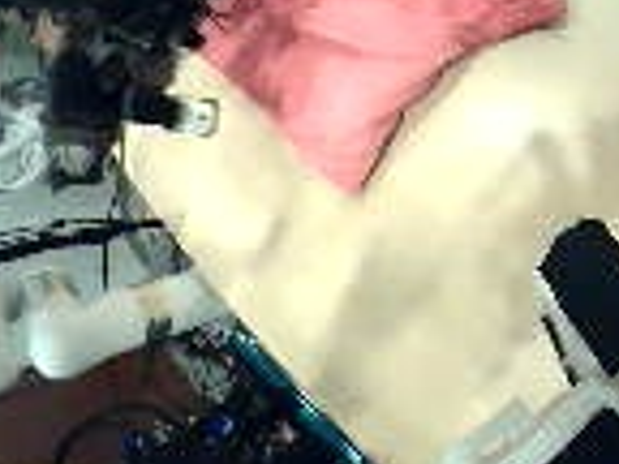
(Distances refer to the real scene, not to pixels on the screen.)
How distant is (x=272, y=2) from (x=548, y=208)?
35.9 centimetres

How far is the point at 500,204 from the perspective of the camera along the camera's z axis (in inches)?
9.89

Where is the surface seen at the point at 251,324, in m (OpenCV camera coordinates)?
(-0.086, 0.136, 0.462)

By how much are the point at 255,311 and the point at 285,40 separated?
1.150 ft

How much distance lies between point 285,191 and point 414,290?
19.0 centimetres

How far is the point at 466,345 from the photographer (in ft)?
0.920

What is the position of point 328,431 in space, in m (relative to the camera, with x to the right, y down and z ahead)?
(0.029, 0.315, 0.459)

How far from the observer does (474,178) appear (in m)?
0.263

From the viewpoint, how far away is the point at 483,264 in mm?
265

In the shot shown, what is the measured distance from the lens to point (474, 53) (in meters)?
0.245

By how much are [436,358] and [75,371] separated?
43.5cm

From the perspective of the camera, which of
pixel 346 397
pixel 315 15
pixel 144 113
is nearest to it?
pixel 144 113

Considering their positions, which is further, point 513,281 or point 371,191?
point 371,191

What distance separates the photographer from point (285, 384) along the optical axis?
19.65 inches

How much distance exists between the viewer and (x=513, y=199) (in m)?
0.245

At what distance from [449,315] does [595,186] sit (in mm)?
173

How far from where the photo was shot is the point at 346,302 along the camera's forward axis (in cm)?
35.9

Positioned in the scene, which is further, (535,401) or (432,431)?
(432,431)

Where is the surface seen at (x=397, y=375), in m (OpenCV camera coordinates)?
(0.096, 0.157, 0.328)

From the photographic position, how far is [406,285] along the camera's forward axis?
313 millimetres

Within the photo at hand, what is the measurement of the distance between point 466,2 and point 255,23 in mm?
243

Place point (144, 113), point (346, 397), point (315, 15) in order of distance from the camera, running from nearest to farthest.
point (144, 113) < point (315, 15) < point (346, 397)

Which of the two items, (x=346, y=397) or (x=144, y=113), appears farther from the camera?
(x=346, y=397)
